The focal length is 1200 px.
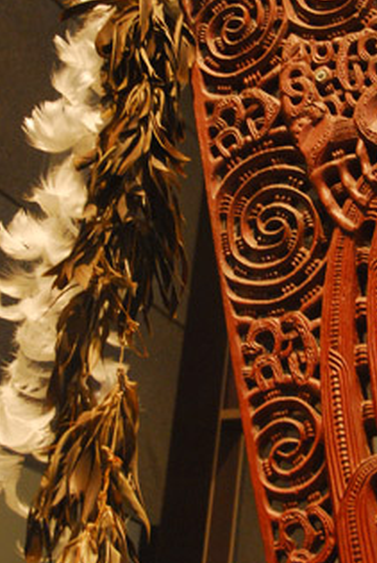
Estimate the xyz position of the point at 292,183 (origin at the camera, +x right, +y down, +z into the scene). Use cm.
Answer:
(20, -19, 230)

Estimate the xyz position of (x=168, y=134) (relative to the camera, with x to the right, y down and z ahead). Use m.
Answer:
(-0.04, -0.31, 2.51)

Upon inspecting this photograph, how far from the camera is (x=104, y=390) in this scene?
2303 mm

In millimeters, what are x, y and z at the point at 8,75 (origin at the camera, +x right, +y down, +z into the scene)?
(-524, -598, 3503)

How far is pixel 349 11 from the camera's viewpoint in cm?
235

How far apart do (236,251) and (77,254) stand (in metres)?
0.32

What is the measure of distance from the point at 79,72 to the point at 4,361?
0.93 meters

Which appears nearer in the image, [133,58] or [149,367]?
[133,58]

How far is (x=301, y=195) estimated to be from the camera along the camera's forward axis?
2256mm

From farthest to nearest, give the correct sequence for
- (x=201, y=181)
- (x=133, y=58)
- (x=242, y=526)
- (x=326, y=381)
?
1. (x=201, y=181)
2. (x=242, y=526)
3. (x=133, y=58)
4. (x=326, y=381)

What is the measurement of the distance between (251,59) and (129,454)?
0.83 metres

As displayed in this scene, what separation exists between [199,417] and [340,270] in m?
1.98

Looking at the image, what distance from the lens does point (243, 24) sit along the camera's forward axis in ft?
8.09

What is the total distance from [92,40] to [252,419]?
1.02 metres

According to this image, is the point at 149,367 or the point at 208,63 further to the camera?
the point at 149,367

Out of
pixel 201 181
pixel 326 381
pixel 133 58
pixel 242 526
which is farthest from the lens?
pixel 201 181

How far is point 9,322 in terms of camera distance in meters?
3.34

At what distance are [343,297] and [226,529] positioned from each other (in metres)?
1.82

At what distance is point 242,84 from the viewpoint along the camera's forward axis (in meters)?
2.43

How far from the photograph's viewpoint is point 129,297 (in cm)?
236

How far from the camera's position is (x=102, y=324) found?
232 centimetres

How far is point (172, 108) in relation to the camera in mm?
2495

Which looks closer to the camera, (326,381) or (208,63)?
(326,381)
